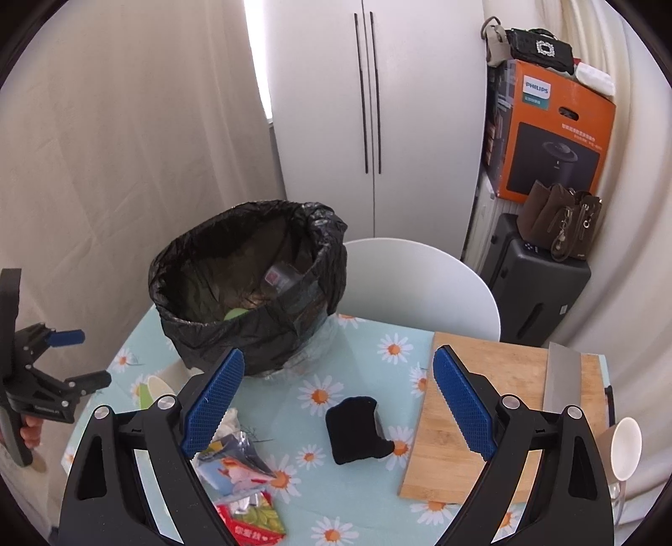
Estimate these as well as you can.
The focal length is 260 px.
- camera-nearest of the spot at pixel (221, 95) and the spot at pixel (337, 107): spot at pixel (221, 95)
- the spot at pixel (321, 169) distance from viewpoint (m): 1.222
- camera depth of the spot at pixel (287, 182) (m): 1.344
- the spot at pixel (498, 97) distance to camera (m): 0.654
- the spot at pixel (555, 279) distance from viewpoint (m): 0.632
